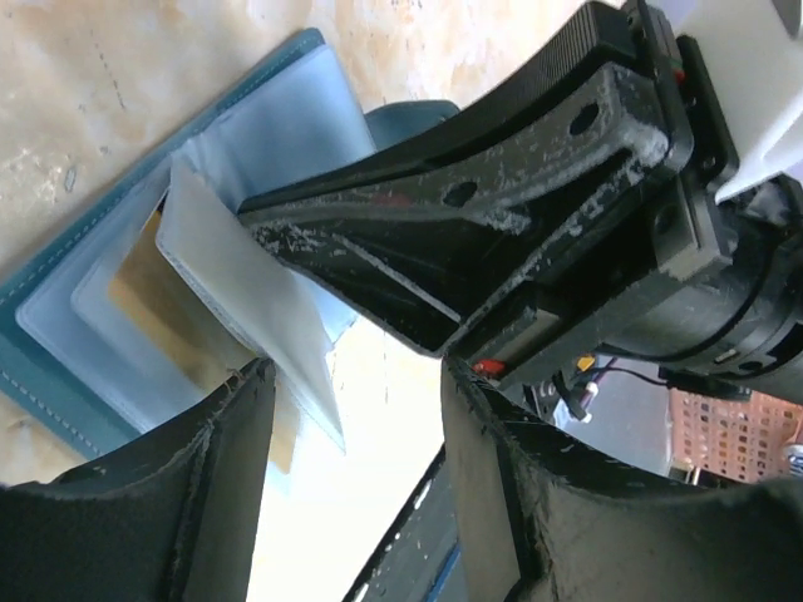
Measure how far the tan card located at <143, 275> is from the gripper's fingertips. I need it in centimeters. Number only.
6.8
